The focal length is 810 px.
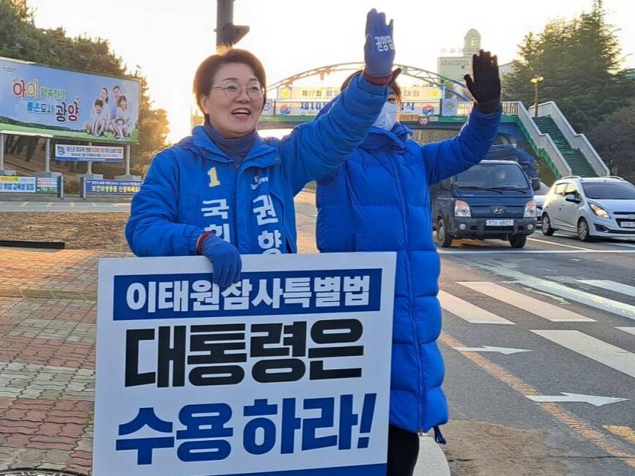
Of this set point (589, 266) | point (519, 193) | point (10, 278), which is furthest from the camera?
point (519, 193)

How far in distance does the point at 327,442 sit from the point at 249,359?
15.1 inches

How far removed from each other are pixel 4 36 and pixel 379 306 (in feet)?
204

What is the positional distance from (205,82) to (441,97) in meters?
65.2

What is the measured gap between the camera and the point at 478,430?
5.04 metres

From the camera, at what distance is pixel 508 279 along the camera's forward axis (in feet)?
40.8

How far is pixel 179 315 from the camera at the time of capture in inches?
98.8

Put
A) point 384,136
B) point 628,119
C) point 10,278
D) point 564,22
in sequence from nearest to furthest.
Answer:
point 384,136
point 10,278
point 628,119
point 564,22

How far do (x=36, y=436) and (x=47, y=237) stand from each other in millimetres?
13006

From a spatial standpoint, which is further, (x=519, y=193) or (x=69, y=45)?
(x=69, y=45)

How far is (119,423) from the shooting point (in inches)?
97.9

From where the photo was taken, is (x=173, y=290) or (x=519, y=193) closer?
(x=173, y=290)

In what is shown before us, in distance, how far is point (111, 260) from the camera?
96.0 inches

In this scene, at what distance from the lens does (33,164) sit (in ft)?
196

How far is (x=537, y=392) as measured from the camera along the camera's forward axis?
5.95 m

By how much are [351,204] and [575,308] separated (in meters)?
7.39

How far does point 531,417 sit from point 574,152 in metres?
54.6

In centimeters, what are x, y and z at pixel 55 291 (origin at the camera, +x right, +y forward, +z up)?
(-308, 953, -62)

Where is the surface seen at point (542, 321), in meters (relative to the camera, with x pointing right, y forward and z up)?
(2.43, 8.82, -0.91)

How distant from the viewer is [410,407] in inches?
110

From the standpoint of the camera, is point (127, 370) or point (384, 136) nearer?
point (127, 370)

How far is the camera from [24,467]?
3796mm

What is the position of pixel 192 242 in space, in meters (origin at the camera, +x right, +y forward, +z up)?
(-0.38, 2.46, -0.01)
